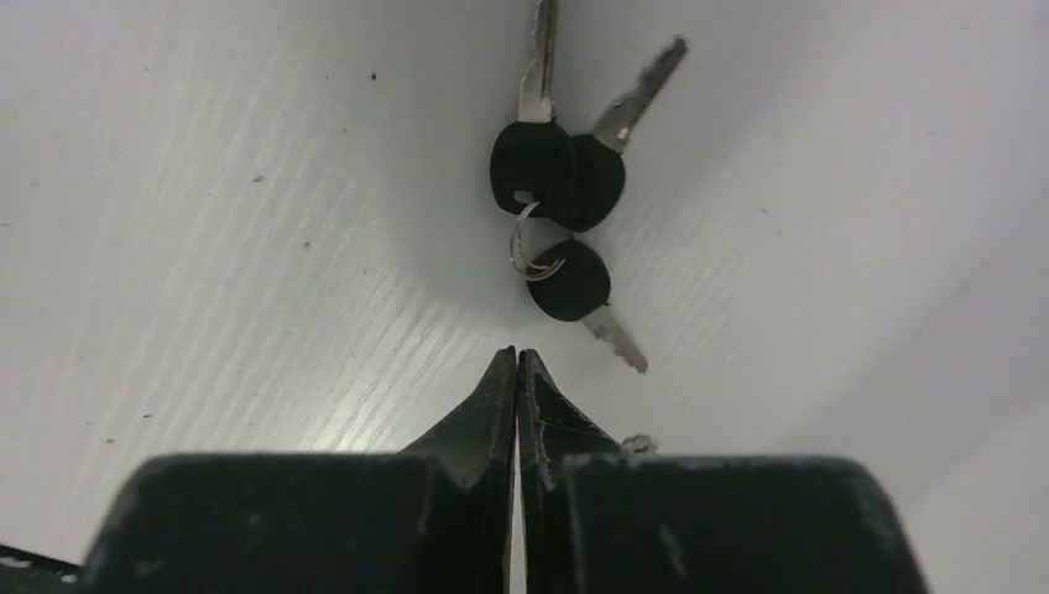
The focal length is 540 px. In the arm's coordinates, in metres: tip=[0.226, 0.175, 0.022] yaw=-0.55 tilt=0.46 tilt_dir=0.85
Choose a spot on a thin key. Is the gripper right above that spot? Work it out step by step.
Thin key: pixel (599, 145)
Going straight down, the gripper lands at: (512, 331)
Error right in the picture ≈ 0.023 m
Error up in the picture ≈ 0.056 m
Picture right, in the arm's axes = (cos(yaw), sin(yaw)) = (cos(-0.55), sin(-0.55)) = (0.853, -0.523)
Picture up, in the arm's axes = (-sin(yaw), cos(yaw)) = (0.523, 0.853)
Move = error right * picture right + error up * picture up = 0.023 * (0.853, -0.523) + 0.056 * (0.523, 0.853) = (0.049, 0.036) m
New position = tip + move = (0.226, 0.175) + (0.049, 0.036) = (0.275, 0.211) m
Distance to move = sqrt(0.049^2 + 0.036^2) = 0.061 m
Lined up (within 0.02 m)? 0.061 >= 0.02, so no
